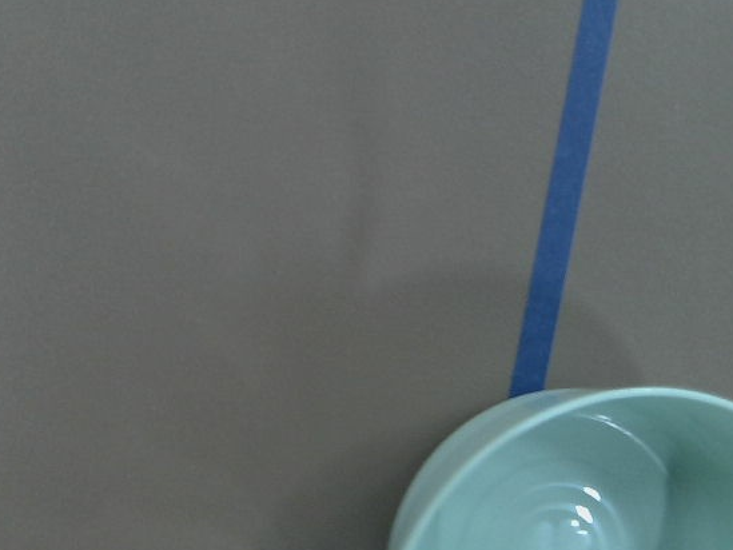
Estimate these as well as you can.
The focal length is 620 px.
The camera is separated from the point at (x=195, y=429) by 184mm.
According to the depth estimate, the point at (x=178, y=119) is 181mm from the camera.
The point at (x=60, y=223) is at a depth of 180mm.
